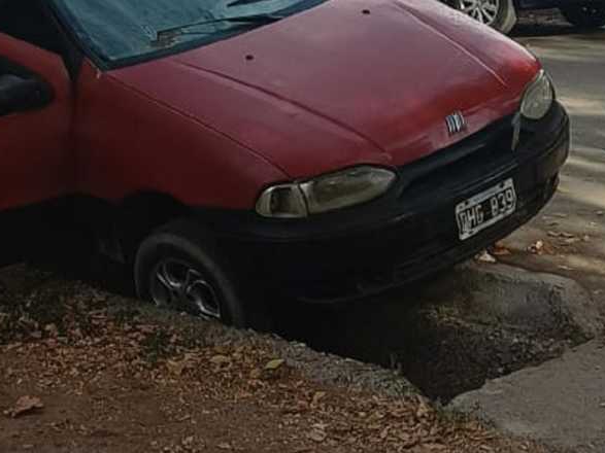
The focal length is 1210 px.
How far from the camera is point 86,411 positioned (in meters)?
4.17

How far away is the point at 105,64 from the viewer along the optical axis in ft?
16.3

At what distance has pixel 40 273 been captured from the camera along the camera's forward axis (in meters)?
5.67

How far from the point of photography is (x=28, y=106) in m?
4.92

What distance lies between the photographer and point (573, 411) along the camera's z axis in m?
3.96

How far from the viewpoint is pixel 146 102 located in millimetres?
4717

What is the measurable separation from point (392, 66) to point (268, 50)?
0.51m

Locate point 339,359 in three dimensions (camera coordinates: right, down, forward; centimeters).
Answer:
(14, 49, 447)

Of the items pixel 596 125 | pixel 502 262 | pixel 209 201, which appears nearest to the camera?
pixel 209 201

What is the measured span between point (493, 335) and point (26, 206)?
1.99 m

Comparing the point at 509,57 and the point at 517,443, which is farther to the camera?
the point at 509,57

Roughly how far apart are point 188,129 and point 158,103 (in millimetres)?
226

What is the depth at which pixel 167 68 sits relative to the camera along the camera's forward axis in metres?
4.85

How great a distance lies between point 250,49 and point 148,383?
4.74 feet

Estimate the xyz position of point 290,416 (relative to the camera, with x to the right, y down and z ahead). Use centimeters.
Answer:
(-4, 63, 403)

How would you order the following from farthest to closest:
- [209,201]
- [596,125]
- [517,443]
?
[596,125], [209,201], [517,443]

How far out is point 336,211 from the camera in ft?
14.3

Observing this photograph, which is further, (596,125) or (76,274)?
(596,125)

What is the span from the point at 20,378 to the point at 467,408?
1665 mm

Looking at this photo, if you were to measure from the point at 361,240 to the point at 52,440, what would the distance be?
4.20 ft

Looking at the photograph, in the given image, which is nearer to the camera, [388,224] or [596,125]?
[388,224]

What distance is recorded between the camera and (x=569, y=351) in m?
4.50

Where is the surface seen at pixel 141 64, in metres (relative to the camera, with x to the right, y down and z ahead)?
(-0.66, -0.66, 4.93)
